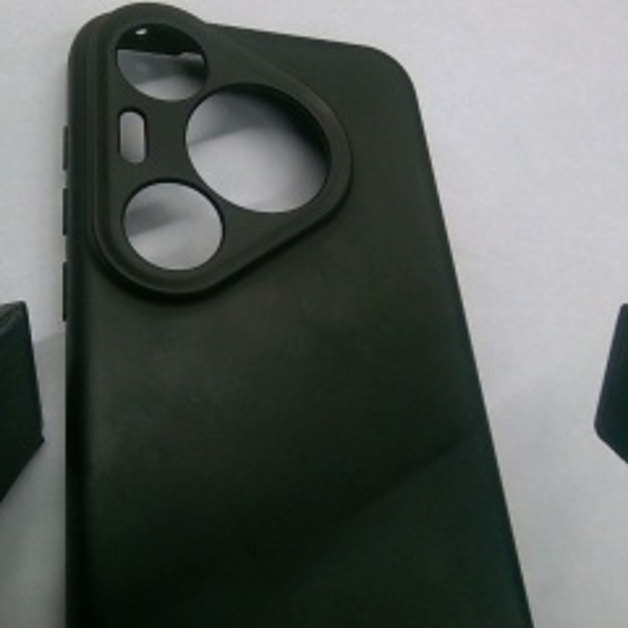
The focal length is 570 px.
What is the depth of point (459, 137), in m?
0.145
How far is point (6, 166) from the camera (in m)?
0.109
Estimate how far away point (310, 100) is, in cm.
11.9
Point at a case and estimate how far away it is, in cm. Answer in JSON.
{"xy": [265, 433], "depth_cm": 9.8}
